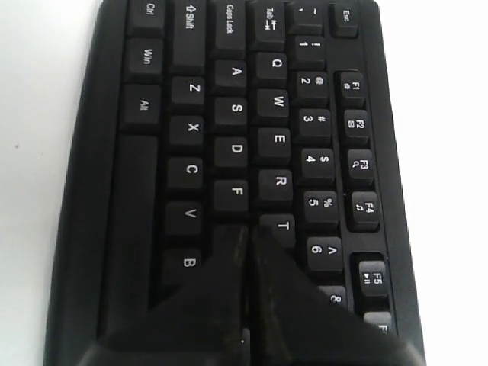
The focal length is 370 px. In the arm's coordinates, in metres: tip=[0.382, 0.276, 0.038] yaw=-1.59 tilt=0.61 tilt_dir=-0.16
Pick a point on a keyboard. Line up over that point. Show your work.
Keyboard: pixel (231, 113)
Going straight down, the gripper lands at: (238, 270)
Offset right in the image ~ -0.004 m
Offset up in the image ~ 0.067 m
Image right, in the arm's axes = (cos(yaw), sin(yaw)) = (cos(-1.59), sin(-1.59)) = (-0.019, -1.000)
Image up, in the arm's axes = (-sin(yaw), cos(yaw)) = (1.000, -0.019)
Move = offset right * image right + offset up * image up = -0.004 * (-0.019, -1.000) + 0.067 * (1.000, -0.019) = (0.067, 0.003) m
Target = tip + move = (0.382, 0.276) + (0.067, 0.003) = (0.449, 0.279) m
Distance to move = sqrt(0.067**2 + 0.003**2) = 0.067 m
Already lined up (within 0.02 m)? 0.067 >= 0.02, so no
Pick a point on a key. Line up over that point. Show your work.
Key: pixel (142, 62)
Going straight down, the gripper lands at: (238, 270)
Offset right in the image ~ -0.045 m
Offset up in the image ~ 0.090 m
Image right, in the arm's axes = (cos(yaw), sin(yaw)) = (cos(-1.59), sin(-1.59)) = (-0.019, -1.000)
Image up, in the arm's axes = (-sin(yaw), cos(yaw)) = (1.000, -0.019)
Move = offset right * image right + offset up * image up = -0.045 * (-0.019, -1.000) + 0.090 * (1.000, -0.019) = (0.091, 0.043) m
Target = tip + move = (0.382, 0.276) + (0.091, 0.043) = (0.473, 0.319) m
Distance to move = sqrt(0.091**2 + 0.043**2) = 0.101 m
Already lined up (within 0.02 m)? 0.101 >= 0.02, so no
